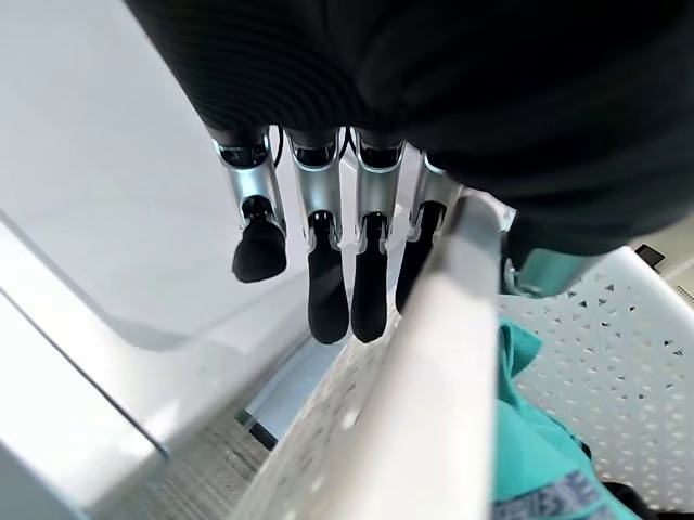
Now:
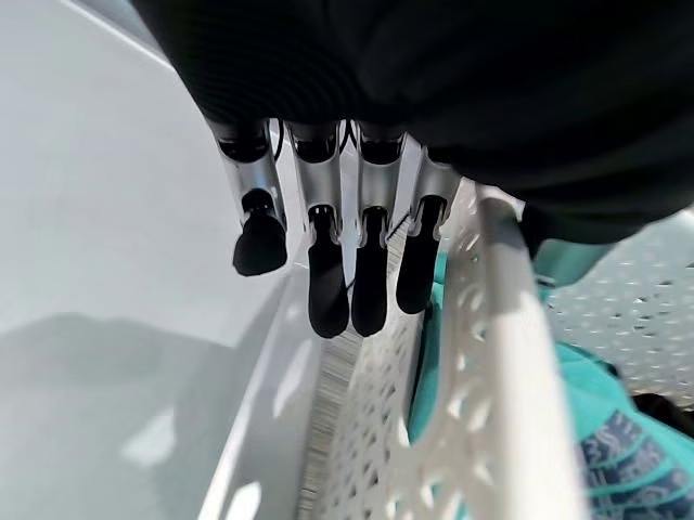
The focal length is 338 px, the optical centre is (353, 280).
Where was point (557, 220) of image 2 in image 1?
on the gripper
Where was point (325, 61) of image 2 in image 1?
on the gripper
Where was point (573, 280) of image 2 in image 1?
on the gripper
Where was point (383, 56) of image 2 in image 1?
on the gripper
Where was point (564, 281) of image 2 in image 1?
on the gripper
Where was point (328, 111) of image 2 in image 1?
on the gripper
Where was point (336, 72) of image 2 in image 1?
on the gripper
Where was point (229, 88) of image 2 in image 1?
on the gripper
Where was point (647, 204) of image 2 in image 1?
on the gripper
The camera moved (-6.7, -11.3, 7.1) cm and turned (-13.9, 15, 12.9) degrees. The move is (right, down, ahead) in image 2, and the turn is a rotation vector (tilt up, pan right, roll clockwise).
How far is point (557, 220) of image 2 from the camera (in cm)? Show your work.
Match in image 1: it moves with the camera, so can't triangulate
Estimated depth ≈ 7.0 cm
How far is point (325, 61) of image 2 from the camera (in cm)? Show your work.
Match in image 1: it moves with the camera, so can't triangulate
Estimated depth ≈ 5.7 cm
